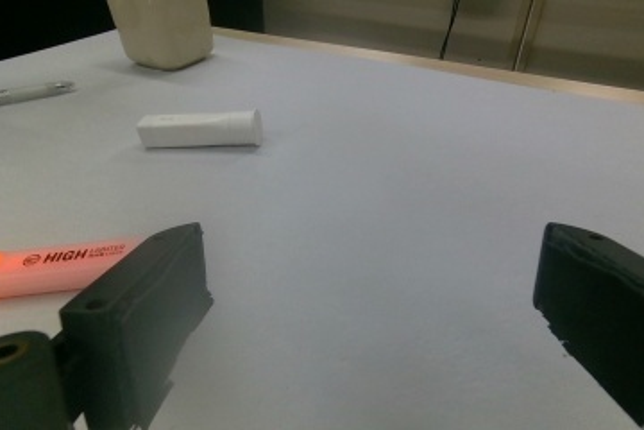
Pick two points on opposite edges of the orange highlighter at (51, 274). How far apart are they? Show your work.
True size ≈ 2.2 cm
Opposite edges: (48, 247), (53, 290)
Apparent size = sqrt((53 - 48)^2 + (290 - 247)^2) = 43 px
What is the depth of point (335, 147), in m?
0.29
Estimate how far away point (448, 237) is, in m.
0.22
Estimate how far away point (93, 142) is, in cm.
30.3
